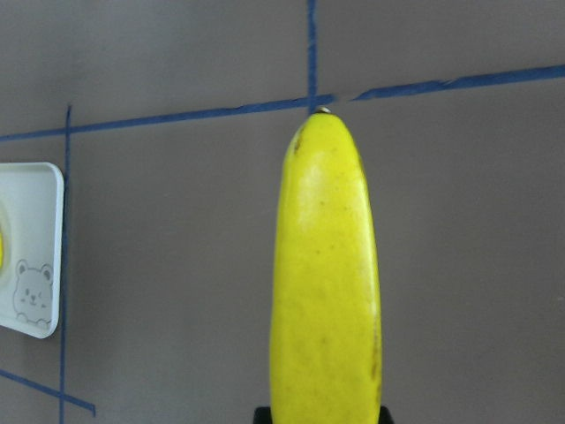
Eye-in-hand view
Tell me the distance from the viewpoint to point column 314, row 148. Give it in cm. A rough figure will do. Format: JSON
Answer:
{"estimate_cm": 14}
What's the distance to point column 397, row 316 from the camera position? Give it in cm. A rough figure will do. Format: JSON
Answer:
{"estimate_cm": 38}
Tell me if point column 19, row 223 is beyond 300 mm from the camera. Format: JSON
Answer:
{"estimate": true}
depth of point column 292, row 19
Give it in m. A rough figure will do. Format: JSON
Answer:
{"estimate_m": 0.44}
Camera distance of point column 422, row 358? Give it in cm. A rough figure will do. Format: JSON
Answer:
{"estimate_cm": 37}
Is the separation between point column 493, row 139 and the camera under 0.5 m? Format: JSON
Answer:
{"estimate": true}
